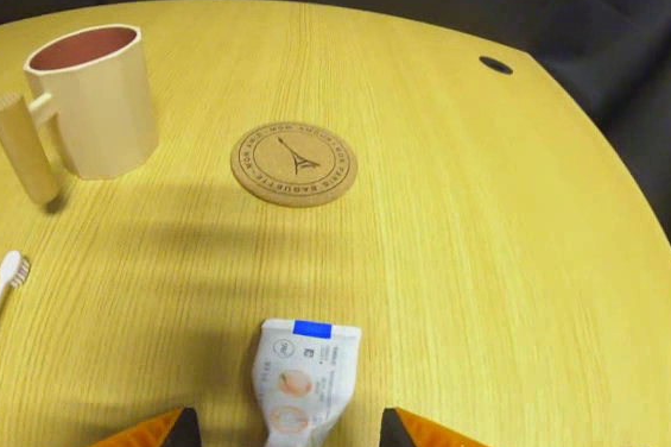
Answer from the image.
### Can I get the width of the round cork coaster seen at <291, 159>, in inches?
about 3.6 inches

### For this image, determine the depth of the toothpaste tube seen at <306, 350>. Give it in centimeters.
about 16.3 centimeters

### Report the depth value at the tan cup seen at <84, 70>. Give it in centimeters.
about 16.4 centimeters

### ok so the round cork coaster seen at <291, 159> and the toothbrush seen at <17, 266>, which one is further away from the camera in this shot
the round cork coaster

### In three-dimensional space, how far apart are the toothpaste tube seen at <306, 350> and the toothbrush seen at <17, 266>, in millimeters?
about 173 millimeters

